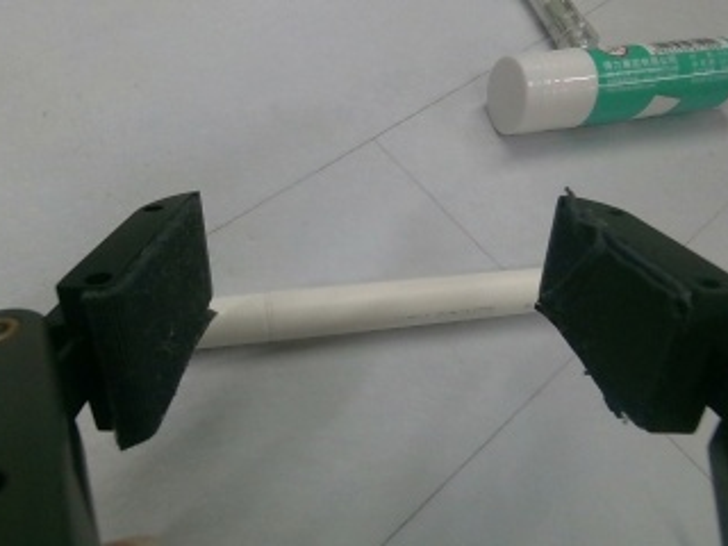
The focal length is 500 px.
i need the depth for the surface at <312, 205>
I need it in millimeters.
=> Approx. 153 millimeters
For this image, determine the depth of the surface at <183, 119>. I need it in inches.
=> Approx. 6 inches
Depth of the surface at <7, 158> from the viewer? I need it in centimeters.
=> Approx. 14 centimeters
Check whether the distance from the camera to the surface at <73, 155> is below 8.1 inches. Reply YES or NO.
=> YES
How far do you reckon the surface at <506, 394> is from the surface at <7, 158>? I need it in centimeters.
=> Approx. 16 centimeters
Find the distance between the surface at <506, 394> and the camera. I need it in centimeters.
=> Approx. 13 centimeters
